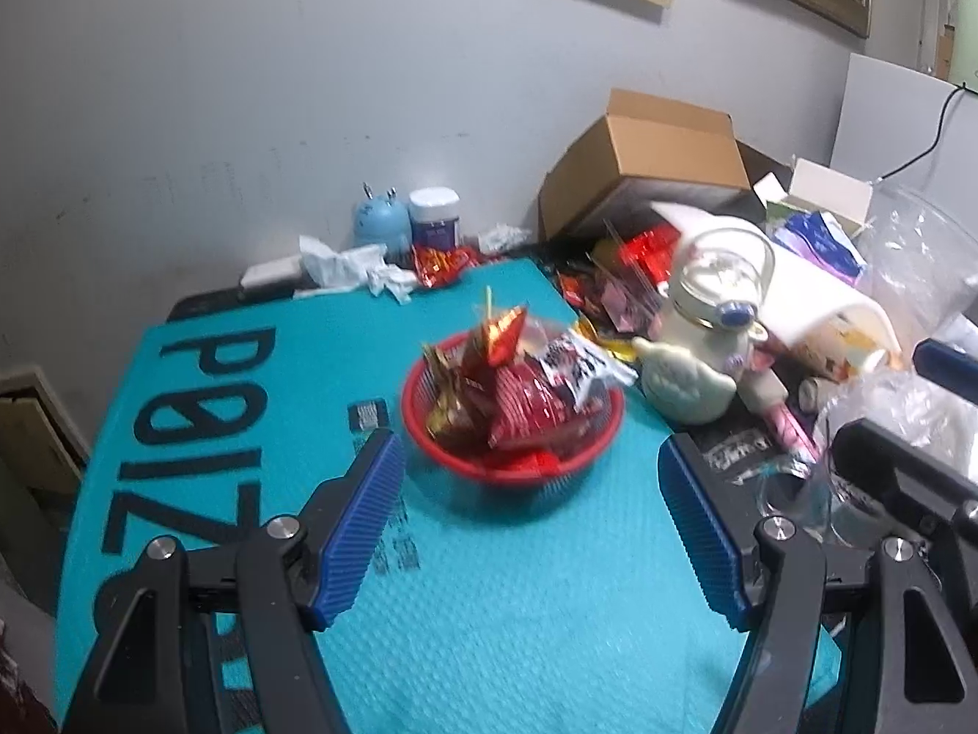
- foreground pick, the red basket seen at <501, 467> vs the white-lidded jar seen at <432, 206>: The red basket
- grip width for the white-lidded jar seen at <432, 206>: 6.8 centimetres
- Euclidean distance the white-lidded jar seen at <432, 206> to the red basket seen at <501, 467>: 41.5 centimetres
